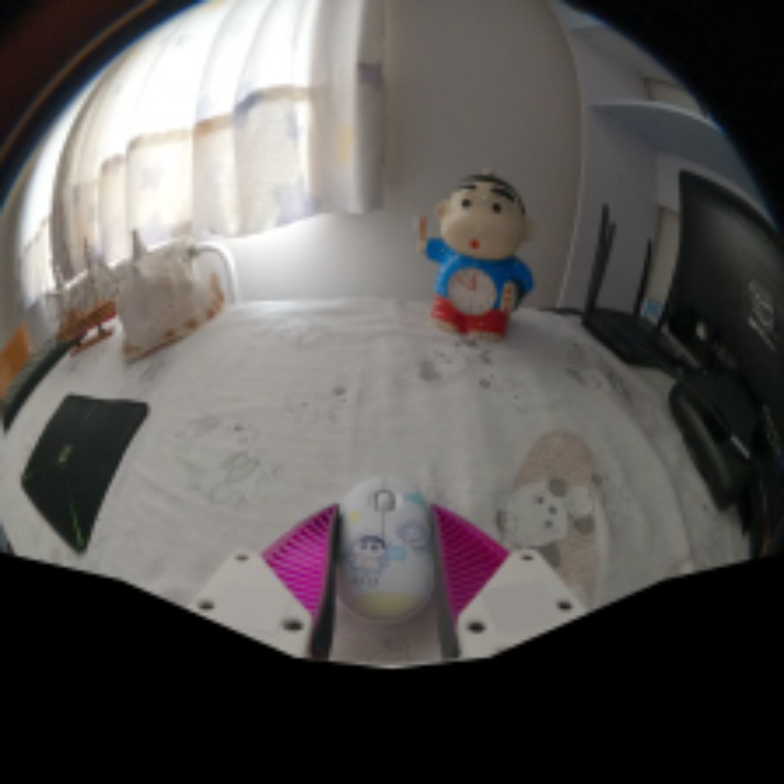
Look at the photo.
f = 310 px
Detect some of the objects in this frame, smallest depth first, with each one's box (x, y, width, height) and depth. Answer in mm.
- white fabric bag: [116, 231, 108, 129]; 336 mm
- cartoon boy figurine clock: [420, 172, 112, 168]; 352 mm

